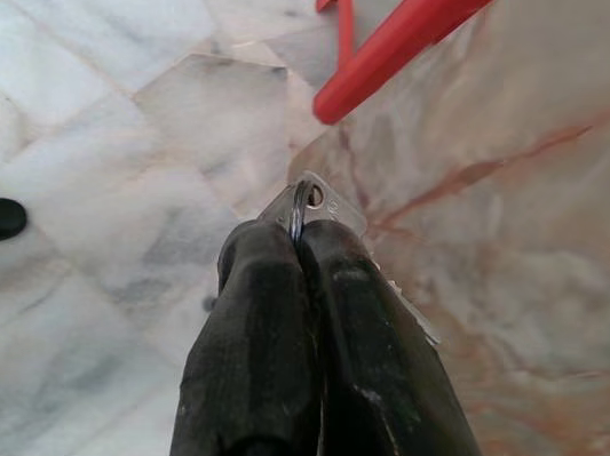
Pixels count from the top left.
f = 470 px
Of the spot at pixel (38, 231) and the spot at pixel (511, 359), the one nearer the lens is the spot at pixel (511, 359).
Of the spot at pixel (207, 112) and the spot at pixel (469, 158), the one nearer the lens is the spot at pixel (469, 158).
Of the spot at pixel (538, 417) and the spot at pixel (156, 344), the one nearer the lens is the spot at pixel (538, 417).
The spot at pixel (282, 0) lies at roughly 103 centimetres from the camera.
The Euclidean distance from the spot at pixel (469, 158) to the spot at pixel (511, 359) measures 15 centimetres.
